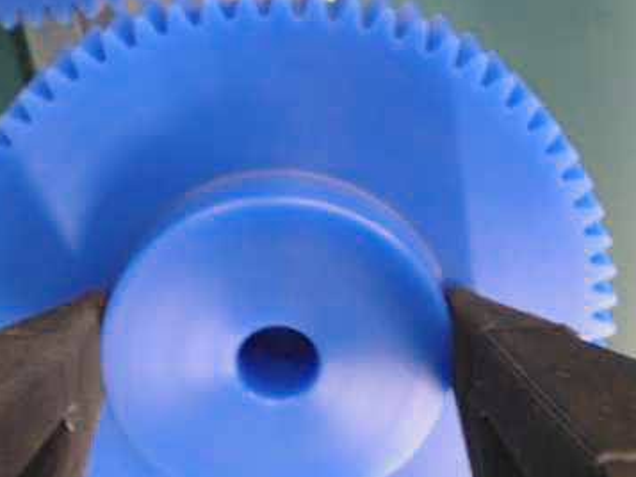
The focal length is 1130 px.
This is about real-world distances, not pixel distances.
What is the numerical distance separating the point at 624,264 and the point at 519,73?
56 mm

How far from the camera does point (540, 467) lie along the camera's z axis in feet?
0.38

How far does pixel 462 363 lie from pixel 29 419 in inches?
2.34

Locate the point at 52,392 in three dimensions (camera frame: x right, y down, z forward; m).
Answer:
(-0.032, 0.019, 0.138)

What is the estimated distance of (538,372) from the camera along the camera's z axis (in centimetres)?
12.3

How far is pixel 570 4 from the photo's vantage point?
255 mm

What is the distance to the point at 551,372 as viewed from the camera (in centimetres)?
12.2

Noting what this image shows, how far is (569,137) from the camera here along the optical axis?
0.27 meters

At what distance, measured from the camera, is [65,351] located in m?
0.14

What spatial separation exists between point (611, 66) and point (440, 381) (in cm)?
12.9

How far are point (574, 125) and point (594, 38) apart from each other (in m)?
0.02

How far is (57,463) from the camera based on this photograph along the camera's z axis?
0.14 meters

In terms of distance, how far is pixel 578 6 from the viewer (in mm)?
255

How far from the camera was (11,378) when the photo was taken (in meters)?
0.13

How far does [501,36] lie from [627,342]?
0.284ft

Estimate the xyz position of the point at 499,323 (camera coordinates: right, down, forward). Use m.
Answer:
(0.023, 0.011, 0.143)

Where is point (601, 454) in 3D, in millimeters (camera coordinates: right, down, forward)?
(26, 20, 103)
